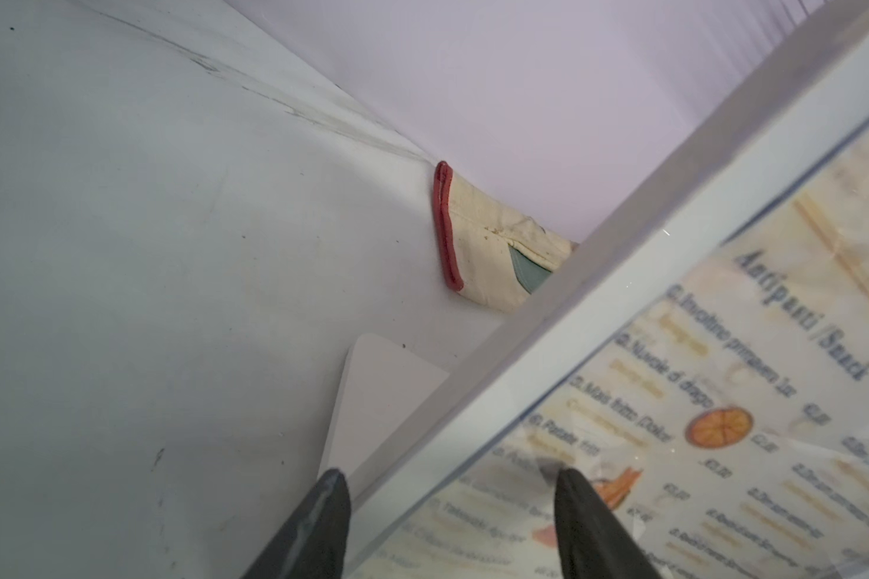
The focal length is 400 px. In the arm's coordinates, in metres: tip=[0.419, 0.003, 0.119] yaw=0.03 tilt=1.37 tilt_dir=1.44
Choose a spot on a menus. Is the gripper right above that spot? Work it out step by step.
Menus: at (790, 394)
Spot straight below the gripper: (458, 490)
Error right in the picture ≈ 0.042 m
Error up in the picture ≈ 0.010 m
Picture right, in the arm's axes = (cos(yaw), sin(yaw)) = (cos(0.03), sin(0.03)) = (1.000, 0.030)
Picture up, in the arm's axes = (-sin(yaw), cos(yaw)) = (-0.030, 1.000)
Move = error right * picture right + error up * picture up = 0.042 * (1.000, 0.030) + 0.010 * (-0.030, 1.000) = (0.042, 0.011) m
Goal = tip + move = (0.419, 0.003) + (0.042, 0.011) = (0.461, 0.014) m
Distance to move = sqrt(0.042^2 + 0.011^2) = 0.043 m
Lined up (within 0.02 m)? 0.043 >= 0.02, so no
